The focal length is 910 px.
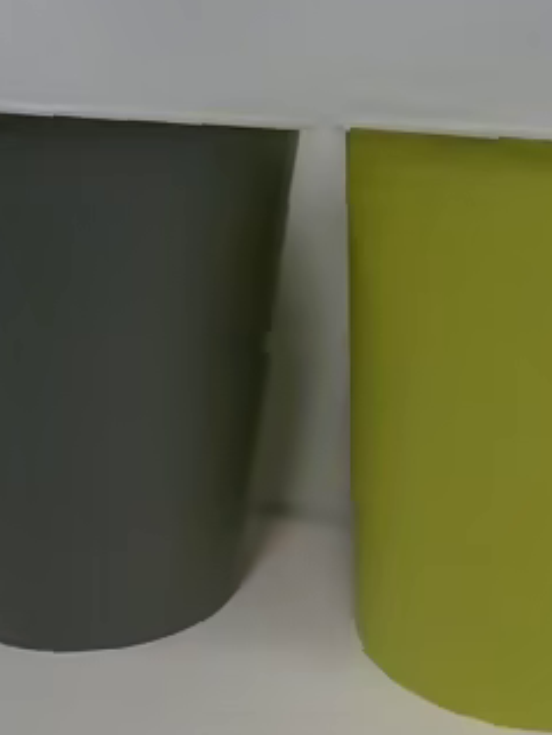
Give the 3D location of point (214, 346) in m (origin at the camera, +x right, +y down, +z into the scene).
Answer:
(-0.026, -0.008, 0.390)

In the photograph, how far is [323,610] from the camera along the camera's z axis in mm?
451

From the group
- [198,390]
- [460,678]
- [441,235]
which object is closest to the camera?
[441,235]

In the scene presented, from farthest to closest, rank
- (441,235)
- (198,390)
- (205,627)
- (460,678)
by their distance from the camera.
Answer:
(205,627)
(198,390)
(460,678)
(441,235)

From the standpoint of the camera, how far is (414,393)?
34.9cm

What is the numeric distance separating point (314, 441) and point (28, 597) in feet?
0.683

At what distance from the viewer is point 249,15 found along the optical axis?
49.8 centimetres

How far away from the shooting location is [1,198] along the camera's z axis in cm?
34.0

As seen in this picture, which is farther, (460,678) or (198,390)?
(198,390)

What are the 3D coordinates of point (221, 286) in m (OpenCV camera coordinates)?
(-0.022, -0.032, 0.383)

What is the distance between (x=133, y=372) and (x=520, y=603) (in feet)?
0.589

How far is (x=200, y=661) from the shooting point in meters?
0.401

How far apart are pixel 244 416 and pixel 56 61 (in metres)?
0.244

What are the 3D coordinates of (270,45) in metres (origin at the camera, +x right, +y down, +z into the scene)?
(-0.002, -0.164, 0.499)

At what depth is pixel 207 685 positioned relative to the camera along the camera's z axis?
0.385 m

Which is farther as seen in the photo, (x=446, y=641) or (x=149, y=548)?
(x=149, y=548)

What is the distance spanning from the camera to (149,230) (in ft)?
1.162

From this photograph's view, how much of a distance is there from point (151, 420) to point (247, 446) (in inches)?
2.64

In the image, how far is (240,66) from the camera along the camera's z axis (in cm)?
50.6

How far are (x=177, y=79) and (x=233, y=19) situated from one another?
0.043m

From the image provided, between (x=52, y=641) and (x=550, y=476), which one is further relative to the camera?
(x=52, y=641)

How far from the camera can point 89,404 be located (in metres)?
0.372
